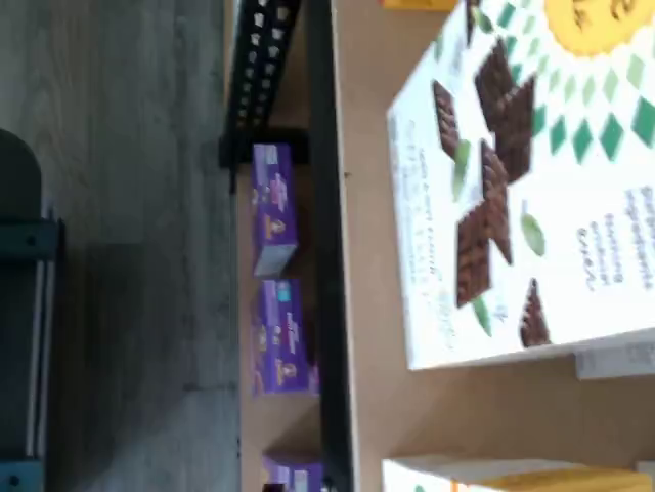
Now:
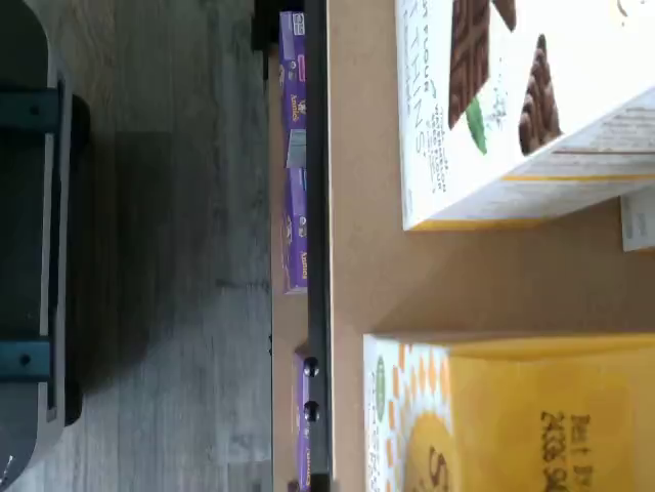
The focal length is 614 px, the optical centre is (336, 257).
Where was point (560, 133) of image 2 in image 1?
[550, 343]
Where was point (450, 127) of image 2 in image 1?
[457, 308]
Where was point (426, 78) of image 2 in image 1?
[431, 264]
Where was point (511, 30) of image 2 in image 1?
[509, 264]
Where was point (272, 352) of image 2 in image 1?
[240, 455]
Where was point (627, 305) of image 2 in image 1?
[584, 424]
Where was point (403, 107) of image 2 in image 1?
[407, 274]
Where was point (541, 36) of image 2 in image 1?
[534, 279]
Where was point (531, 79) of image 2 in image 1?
[527, 302]
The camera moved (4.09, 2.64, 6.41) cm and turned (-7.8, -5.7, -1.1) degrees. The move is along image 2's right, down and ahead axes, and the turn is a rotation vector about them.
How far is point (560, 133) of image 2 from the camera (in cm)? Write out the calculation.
In image 1: (550, 343)
Lens distortion: small
With the camera's turn undone = (550, 343) rotated by (7.8, 5.7, 1.1) degrees = (618, 265)
Shift in y = 265 − 133 = 132 px
Pixels from centre = 265 − 257 = 8 px
Depth = (focal length × move down − pixels from centre × move ahead) / shift = (614 × 2.64 − 8 × 6.41) / 132 = (1620.96 − 51.28) / 132 = 1569.68 / 132 = 11.9 cm
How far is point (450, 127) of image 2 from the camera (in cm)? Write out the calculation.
In image 1: (457, 308)
Lens distortion: small
With the camera's turn undone = (457, 308) rotated by (7.8, 5.7, 1.1) degrees = (521, 227)
Shift in y = 227 − 127 = 100 px
Pixels from centre = 227 − 257 = -30 px
Depth = (focal length × move down − pixels from centre × move ahead) / shift = (614 × 2.64 − (-30) × 6.41) / 100 = (1620.96 − (-192.3)) / 100 = 1813.26 / 100 = 18.1 cm
